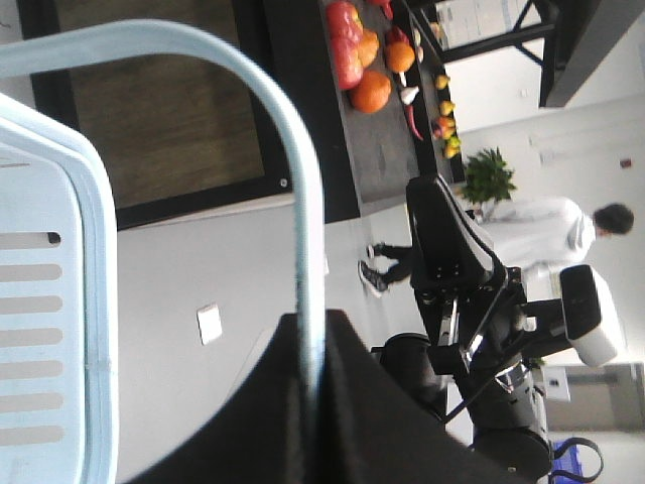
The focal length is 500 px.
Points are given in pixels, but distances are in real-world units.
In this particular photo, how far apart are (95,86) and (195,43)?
108.6cm

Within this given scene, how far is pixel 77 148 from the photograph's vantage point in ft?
0.792

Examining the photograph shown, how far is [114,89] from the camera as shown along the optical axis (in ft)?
3.592

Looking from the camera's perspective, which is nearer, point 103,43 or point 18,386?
point 103,43

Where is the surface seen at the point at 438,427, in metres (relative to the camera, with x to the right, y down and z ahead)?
(0.018, 0.029, 0.071)

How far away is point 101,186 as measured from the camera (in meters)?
0.259

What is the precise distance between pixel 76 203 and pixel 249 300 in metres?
1.797

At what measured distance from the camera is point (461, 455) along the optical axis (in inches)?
2.55

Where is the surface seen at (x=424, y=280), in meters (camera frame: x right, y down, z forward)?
(0.083, 0.042, 0.360)

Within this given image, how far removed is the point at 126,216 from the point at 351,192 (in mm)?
533

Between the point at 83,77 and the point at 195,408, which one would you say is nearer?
the point at 83,77

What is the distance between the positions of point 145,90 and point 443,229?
887mm

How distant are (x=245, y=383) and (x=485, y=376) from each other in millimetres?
340

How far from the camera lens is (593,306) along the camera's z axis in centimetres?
32.8

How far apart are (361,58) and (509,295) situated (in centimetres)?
81.1

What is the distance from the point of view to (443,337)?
0.333 metres

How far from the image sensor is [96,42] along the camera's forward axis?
0.186 meters

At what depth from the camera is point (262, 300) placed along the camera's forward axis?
2125mm

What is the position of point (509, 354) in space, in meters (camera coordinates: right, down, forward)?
(0.148, 0.097, 0.370)

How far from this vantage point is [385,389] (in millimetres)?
84

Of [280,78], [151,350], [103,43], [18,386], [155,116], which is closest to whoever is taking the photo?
[103,43]

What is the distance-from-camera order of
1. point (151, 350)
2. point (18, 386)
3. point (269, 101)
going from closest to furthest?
point (269, 101), point (18, 386), point (151, 350)

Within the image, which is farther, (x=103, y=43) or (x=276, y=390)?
(x=103, y=43)
